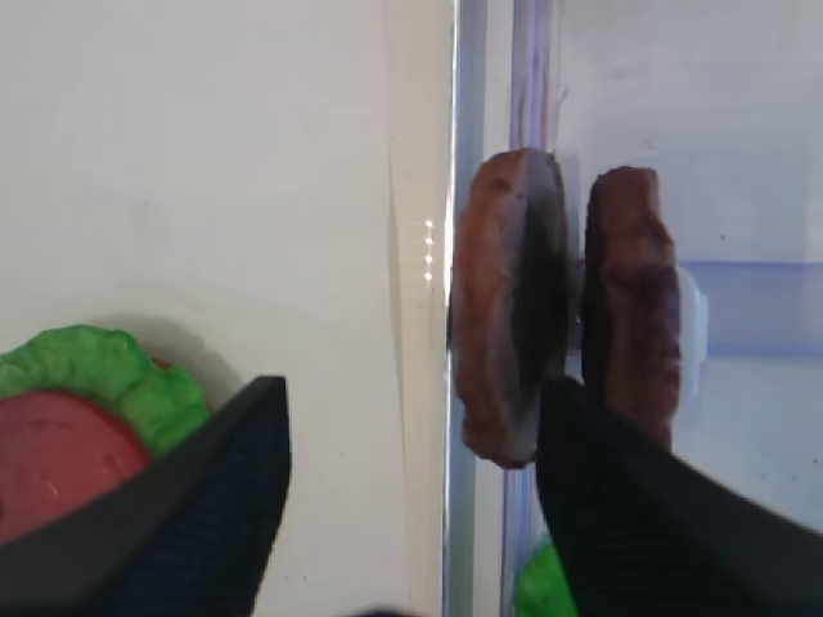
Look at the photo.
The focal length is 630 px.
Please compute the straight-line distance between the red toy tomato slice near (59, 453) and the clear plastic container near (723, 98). 11.0 inches
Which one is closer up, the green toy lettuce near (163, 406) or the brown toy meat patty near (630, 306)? the brown toy meat patty
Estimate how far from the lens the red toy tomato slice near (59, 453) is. 9.7 inches
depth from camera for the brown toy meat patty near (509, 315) 6.1 inches
